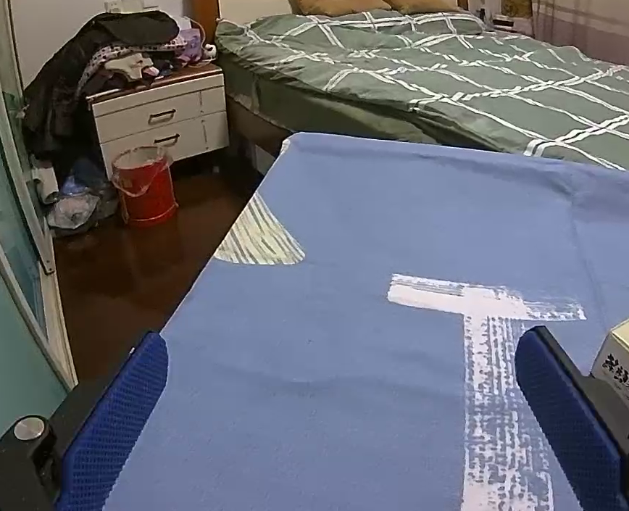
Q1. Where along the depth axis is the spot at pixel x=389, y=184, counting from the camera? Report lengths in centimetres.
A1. 34.1 cm

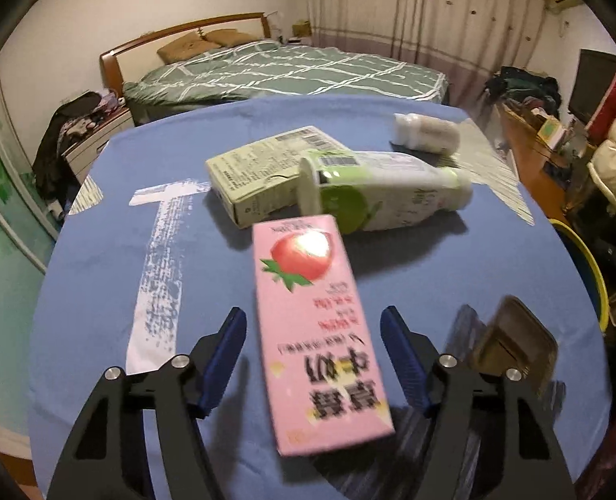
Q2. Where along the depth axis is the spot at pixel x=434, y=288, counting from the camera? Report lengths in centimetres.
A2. 16.2 cm

